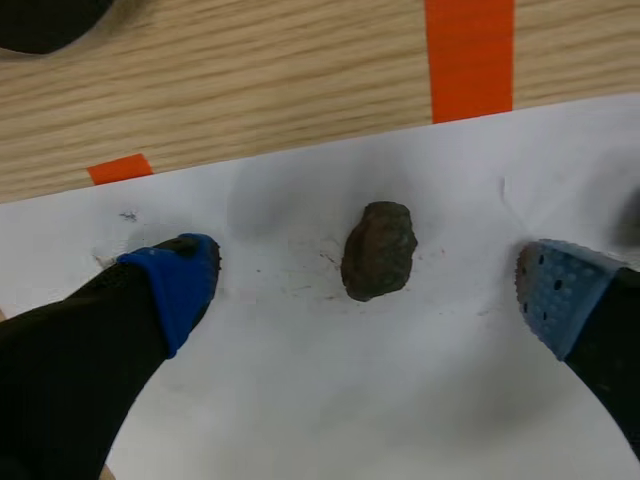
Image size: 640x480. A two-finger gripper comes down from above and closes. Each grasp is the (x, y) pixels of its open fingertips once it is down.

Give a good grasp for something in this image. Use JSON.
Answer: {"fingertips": [[312, 236], [442, 262]]}

